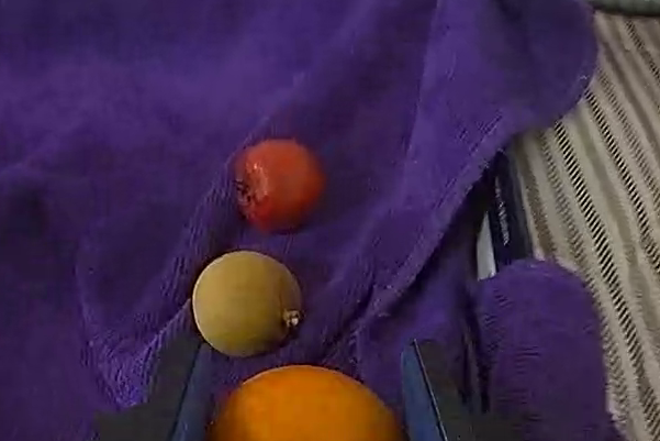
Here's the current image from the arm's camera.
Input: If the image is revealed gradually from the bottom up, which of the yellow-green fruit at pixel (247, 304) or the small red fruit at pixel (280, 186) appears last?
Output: the small red fruit
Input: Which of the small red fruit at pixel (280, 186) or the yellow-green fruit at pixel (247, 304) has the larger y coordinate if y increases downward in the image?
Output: the yellow-green fruit
